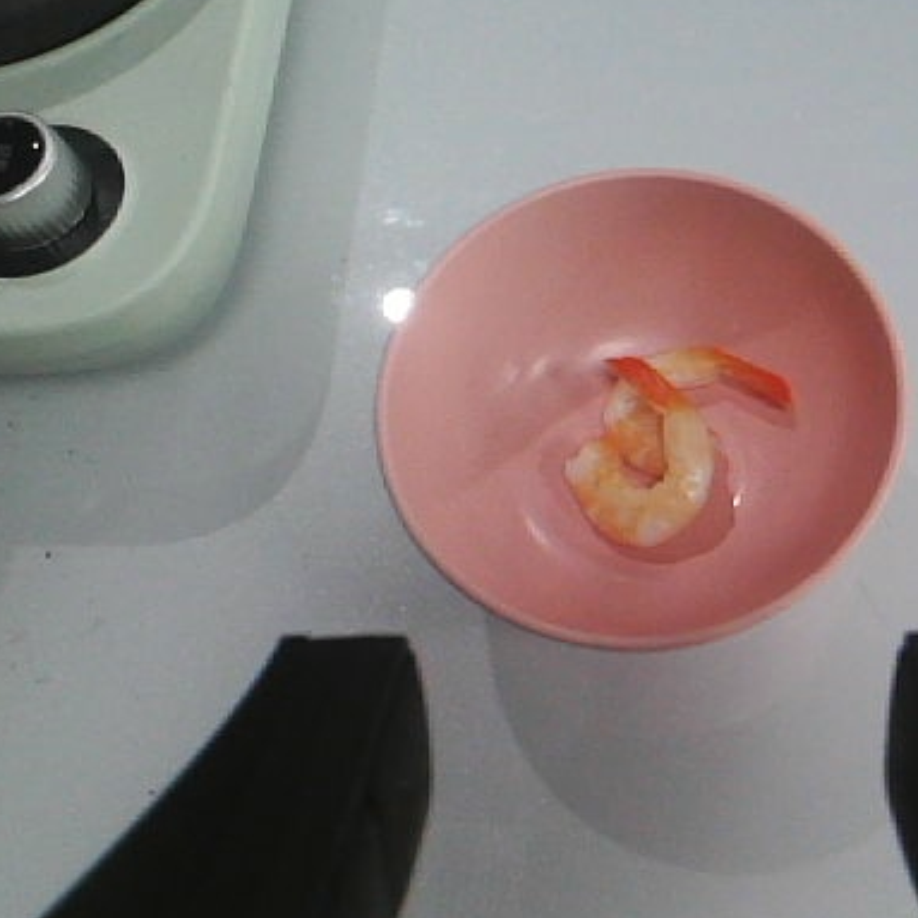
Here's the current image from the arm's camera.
Once the photo is flipped top to bottom, which side of the frame holds the shrimp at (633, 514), left or right?
A. left B. right
B.
Is there more horizontal room between the pink bowl at (619, 262) and the right edge of the photo than between it and the left edge?
A. yes B. no
B.
Where would the shrimp land, top or bottom, once the image is given a quarter-turn clockwise?
A. top B. bottom
B.
